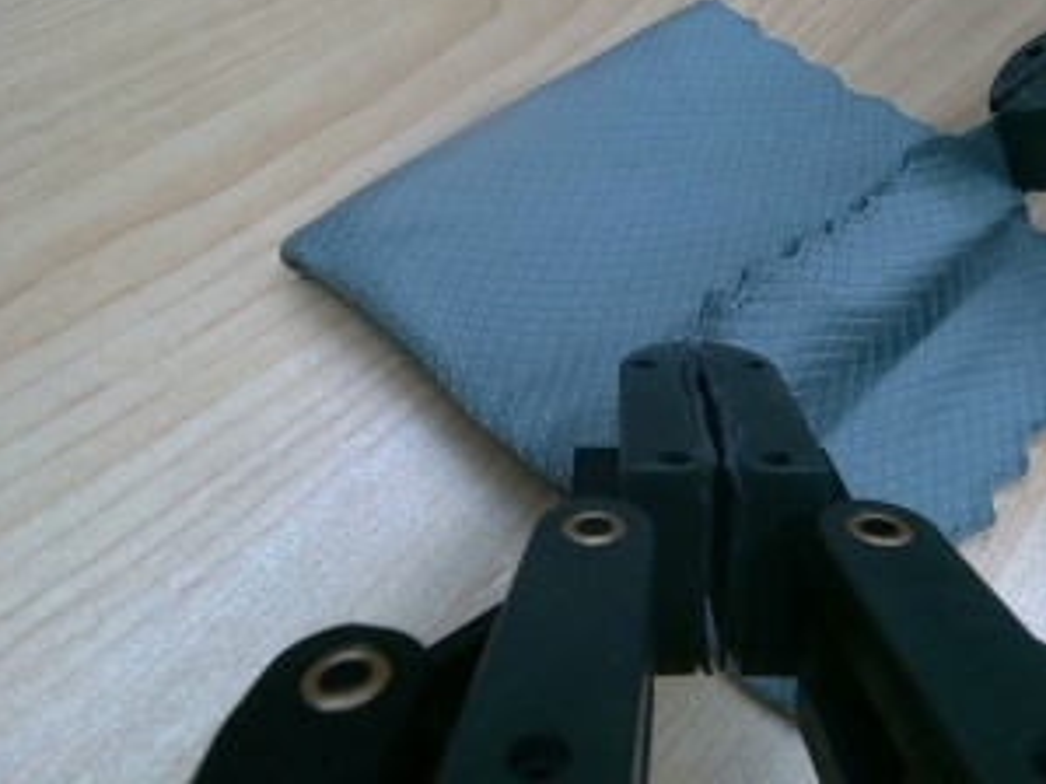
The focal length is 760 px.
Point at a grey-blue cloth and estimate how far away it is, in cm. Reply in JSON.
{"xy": [701, 197], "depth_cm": 16.0}
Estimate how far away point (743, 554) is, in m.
0.076
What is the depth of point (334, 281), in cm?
12.8
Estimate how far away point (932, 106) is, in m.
0.189
